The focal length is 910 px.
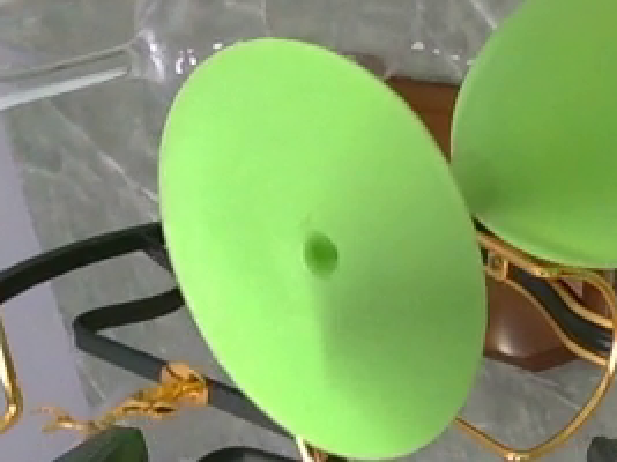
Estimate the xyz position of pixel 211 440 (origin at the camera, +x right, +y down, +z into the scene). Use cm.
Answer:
(-7.2, 15.6, 66.7)

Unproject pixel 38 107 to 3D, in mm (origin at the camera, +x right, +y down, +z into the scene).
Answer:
(-191, -86, 672)

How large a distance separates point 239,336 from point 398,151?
0.05 metres

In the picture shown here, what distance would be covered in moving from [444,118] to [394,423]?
31.2 centimetres

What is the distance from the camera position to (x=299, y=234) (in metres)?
0.15

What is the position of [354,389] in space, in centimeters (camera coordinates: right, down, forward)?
(0.8, 2.7, 15.1)

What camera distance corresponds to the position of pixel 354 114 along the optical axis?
136mm

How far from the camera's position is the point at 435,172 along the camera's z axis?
13.1 cm

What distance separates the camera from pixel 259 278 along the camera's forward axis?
16.0cm

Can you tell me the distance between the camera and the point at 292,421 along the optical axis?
0.16m

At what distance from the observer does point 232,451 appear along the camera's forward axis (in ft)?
0.90

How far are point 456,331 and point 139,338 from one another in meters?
0.57

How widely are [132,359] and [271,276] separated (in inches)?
7.66

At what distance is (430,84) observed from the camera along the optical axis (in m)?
0.45

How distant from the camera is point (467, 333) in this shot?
0.14 meters

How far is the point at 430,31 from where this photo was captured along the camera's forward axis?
17.59 inches
